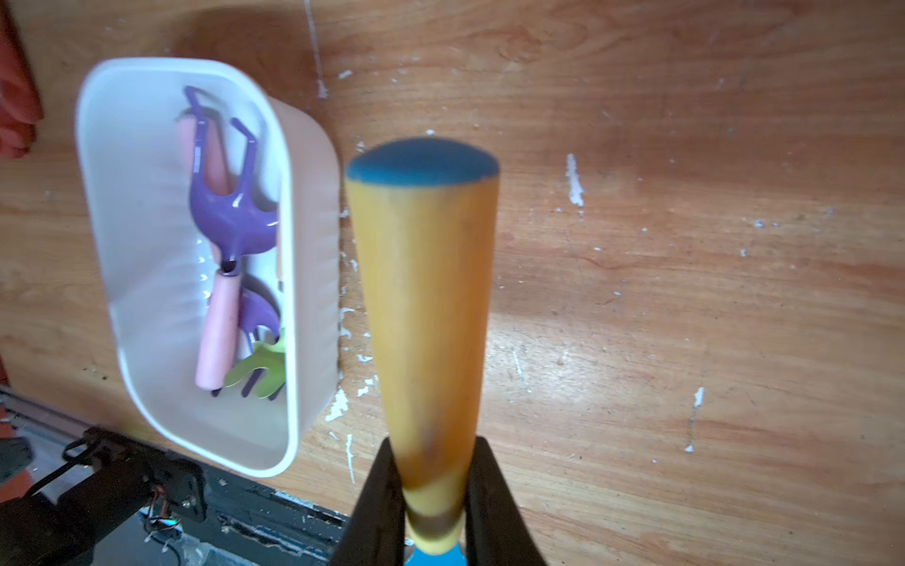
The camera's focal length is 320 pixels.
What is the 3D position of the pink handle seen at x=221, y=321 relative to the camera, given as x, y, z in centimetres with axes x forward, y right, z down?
(25.5, -17.9, 3.3)

